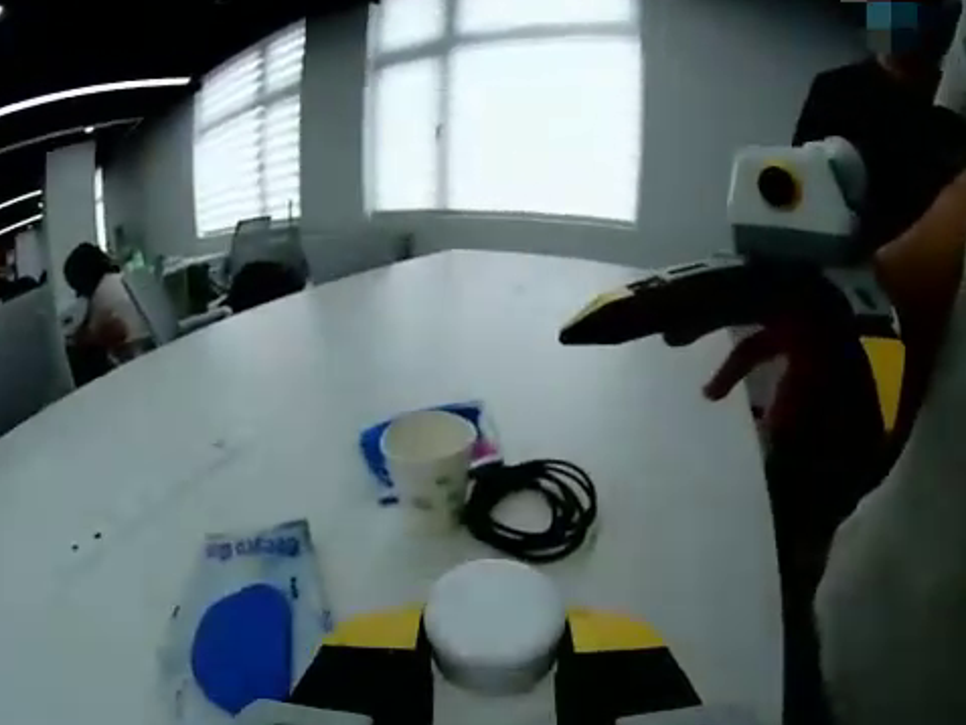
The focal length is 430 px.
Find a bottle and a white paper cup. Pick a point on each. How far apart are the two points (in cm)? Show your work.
Bottle: at (495, 612), depth ~ 8.5 cm
White paper cup: at (426, 444), depth ~ 33.9 cm
Gap across the image ~ 7.0 cm
Depth gap = 33.9 - 8.5 = 25.4 cm
Distance = sqrt(gap across the image**2 + depth gap**2) = sqrt(7.0**2 + 25.4**2) = 26.3 cm
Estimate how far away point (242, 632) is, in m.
0.23
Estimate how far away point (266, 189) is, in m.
2.92
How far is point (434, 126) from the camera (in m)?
2.20
